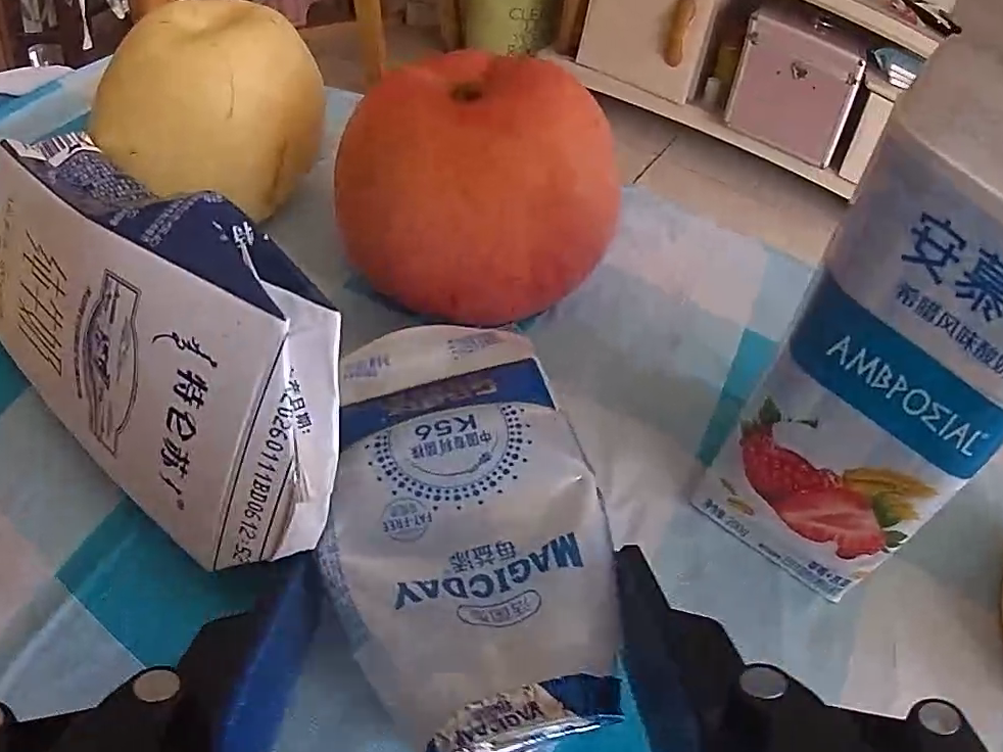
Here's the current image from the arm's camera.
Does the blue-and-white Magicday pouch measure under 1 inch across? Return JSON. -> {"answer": false}
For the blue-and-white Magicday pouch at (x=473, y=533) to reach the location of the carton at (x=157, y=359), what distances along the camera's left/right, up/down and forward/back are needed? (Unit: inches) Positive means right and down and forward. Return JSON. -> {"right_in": -2.3, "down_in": -1.2, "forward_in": -0.2}
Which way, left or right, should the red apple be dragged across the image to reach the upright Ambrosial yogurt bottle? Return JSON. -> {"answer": "right"}
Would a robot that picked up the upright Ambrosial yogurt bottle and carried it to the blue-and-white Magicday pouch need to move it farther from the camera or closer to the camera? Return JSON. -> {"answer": "farther"}
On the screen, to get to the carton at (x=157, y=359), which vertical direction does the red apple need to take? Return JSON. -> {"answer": "down"}
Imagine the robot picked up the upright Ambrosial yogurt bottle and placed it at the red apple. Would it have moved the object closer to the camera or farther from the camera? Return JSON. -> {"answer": "farther"}
